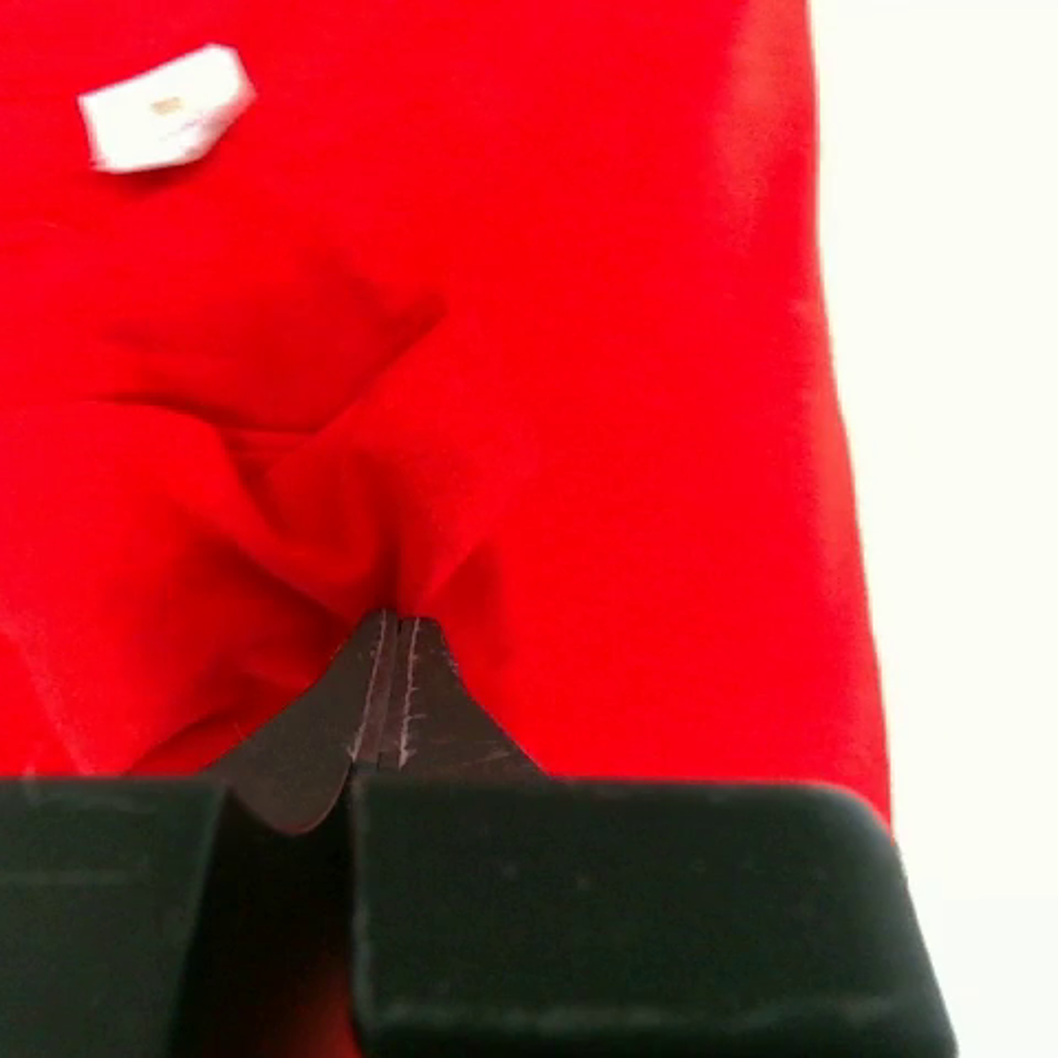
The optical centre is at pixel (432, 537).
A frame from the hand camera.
Q1. Tell me the x, y and z of the white label as seen from the camera, in centimetres, with x right, y down, z forward.
A1. (-4.6, -6.9, 14.2)

